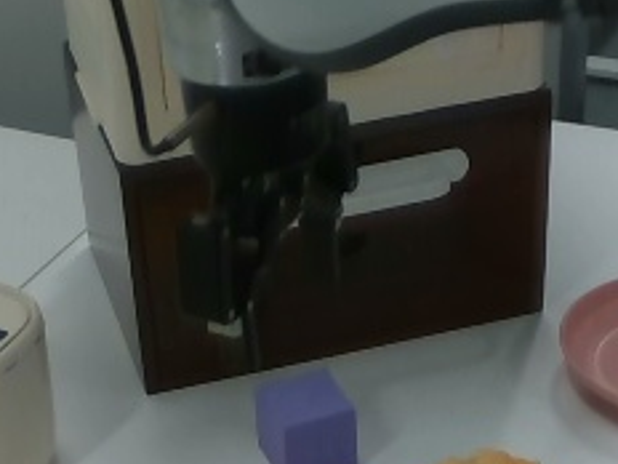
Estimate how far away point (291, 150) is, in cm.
81.1
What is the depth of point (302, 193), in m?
0.873
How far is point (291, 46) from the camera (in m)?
0.651
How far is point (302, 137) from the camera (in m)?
0.810
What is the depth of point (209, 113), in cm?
80.6
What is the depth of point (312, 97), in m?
0.806
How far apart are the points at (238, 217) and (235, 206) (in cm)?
0.6
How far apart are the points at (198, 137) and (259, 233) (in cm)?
6.2
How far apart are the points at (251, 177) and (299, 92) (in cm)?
5.5
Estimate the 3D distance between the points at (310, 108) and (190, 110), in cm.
6.1
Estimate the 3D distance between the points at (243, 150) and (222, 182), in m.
0.025
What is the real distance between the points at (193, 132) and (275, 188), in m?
0.055
